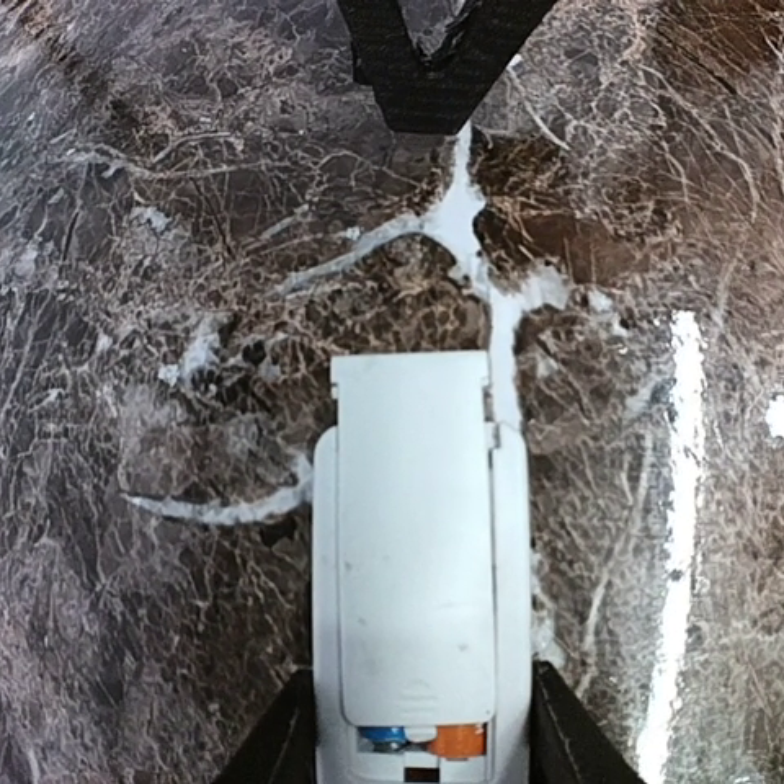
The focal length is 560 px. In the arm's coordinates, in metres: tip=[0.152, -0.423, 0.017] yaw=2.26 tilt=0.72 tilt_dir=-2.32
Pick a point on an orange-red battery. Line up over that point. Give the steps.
Orange-red battery: pixel (459, 742)
Spot straight below the gripper: (424, 691)
Offset right in the image ≈ 0.007 m
Offset up in the image ≈ -0.006 m
Image right, in the arm's axes = (cos(yaw), sin(yaw)) = (cos(2.26), sin(2.26)) = (-0.636, 0.772)
Image up, in the arm's axes = (-sin(yaw), cos(yaw)) = (-0.772, -0.636)
Move = offset right × image right + offset up × image up = 0.007 × (-0.636, 0.772) + (-0.006) × (-0.772, -0.636) = (0.000, 0.009) m
Goal = tip + move = (0.152, -0.423) + (0.000, 0.009) = (0.152, -0.414) m
Distance to move = √(0.000² + 0.009²) = 0.009 m
Lined up already (within 0.02 m)? 0.009 < 0.02, so yes
